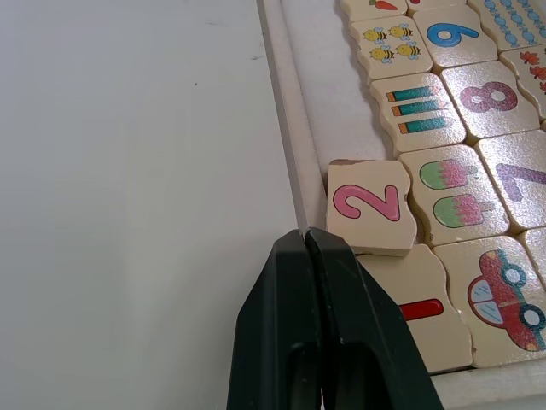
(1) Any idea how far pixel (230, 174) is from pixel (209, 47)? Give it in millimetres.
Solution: Around 74 mm, point to point.
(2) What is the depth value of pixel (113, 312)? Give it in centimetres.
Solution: Estimated at 11.2 cm.
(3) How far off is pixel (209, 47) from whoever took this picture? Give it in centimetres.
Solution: Approximately 16.3 cm.
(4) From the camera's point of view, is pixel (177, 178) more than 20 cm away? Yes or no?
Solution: No
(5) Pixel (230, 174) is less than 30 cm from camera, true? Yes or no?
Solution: Yes
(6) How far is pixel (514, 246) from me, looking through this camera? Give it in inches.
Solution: Estimated at 4.2 in.
